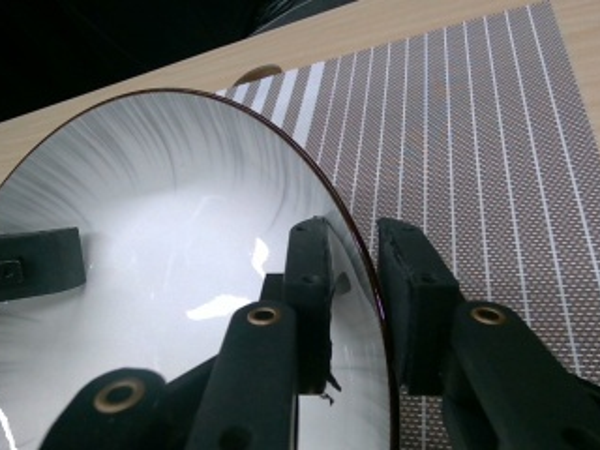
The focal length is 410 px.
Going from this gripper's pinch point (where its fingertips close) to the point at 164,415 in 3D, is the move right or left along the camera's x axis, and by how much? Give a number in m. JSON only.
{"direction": "left", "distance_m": 0.032}

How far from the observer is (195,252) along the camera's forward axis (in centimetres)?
15.6

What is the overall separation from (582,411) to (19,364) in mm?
193

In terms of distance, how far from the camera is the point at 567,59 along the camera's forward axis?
0.697 feet

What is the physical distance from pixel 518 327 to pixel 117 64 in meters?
1.73

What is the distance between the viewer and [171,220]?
0.538 ft

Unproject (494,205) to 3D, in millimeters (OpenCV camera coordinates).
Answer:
(88, -9, 181)

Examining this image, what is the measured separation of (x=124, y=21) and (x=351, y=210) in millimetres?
1598

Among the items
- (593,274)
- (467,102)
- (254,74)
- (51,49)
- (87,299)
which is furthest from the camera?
(51,49)

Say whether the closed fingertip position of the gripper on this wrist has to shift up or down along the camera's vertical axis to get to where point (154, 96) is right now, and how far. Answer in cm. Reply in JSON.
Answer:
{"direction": "up", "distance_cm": 4.8}

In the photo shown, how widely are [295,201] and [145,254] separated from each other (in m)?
0.08

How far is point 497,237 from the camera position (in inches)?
6.75

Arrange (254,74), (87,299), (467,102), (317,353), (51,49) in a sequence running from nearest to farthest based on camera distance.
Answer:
(317,353)
(87,299)
(467,102)
(254,74)
(51,49)

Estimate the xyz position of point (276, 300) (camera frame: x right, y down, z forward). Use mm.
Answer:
(-5, 15, 80)

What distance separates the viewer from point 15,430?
0.15 m

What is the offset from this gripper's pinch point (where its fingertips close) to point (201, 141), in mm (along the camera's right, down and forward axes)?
(-46, -34, 26)

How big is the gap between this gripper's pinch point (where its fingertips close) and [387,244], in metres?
0.02

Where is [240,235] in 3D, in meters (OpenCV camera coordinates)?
(-0.020, 0.004, 0.140)

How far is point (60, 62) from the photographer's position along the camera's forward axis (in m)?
1.42

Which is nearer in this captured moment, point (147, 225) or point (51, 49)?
point (147, 225)

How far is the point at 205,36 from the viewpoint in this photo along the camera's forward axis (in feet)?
5.66

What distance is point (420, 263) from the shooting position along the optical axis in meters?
0.08

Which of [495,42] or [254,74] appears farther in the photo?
[254,74]

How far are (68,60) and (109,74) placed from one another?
0.14 metres

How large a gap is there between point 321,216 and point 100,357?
119 millimetres

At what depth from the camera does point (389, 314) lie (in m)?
0.09

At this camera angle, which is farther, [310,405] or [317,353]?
[310,405]
